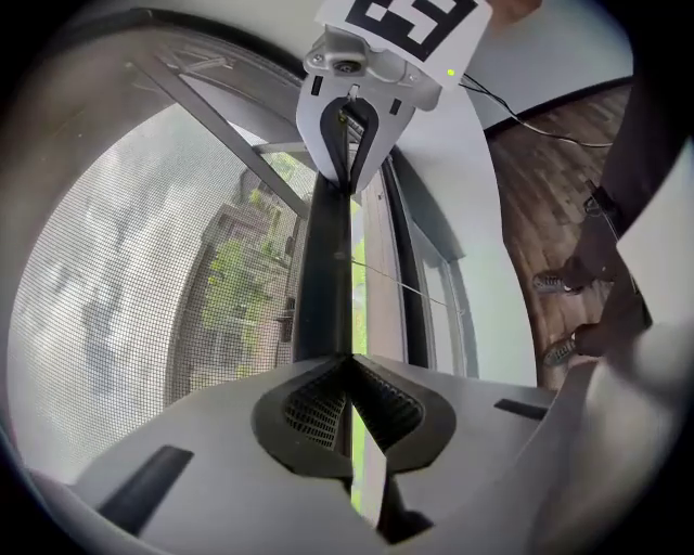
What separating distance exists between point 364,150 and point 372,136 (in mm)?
14

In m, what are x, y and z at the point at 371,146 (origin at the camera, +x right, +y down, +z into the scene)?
(0.022, -0.115, 0.122)

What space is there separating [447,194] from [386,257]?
18.10 inches

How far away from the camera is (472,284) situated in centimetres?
82.7

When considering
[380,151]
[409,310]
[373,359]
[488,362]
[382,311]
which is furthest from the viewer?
[488,362]

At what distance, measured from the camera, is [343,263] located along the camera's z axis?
0.442 ft

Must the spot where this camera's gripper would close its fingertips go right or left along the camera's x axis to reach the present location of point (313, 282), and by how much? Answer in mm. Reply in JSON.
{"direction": "left", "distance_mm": 33}

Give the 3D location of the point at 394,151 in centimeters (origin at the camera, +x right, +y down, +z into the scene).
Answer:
(14.0, -37.0, 40.2)

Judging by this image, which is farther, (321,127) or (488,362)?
(488,362)

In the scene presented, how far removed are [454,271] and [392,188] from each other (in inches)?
33.38

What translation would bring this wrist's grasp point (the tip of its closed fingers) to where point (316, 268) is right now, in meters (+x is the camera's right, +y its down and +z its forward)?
(-0.032, -0.060, 0.018)

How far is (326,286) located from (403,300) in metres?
0.151

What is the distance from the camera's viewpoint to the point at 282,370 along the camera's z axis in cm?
8.2

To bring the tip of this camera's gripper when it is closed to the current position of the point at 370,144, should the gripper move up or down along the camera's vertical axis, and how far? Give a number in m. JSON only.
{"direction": "up", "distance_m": 0.170}

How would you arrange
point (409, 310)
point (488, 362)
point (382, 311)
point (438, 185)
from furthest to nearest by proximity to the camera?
point (488, 362)
point (438, 185)
point (382, 311)
point (409, 310)

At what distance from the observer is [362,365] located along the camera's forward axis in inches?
3.77

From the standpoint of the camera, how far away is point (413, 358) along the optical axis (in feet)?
0.651

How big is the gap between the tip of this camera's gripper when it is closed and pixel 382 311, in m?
0.181

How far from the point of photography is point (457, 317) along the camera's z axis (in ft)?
2.730

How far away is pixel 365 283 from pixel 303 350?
0.262 meters

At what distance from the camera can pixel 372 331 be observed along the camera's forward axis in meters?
0.298

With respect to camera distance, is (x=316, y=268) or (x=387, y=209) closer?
(x=316, y=268)

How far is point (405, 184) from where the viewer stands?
50.7cm

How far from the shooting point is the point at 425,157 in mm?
407

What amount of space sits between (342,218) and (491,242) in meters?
1.014

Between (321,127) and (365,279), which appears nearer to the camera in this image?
(321,127)

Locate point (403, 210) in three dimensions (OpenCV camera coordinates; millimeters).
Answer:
(112, -129, 298)
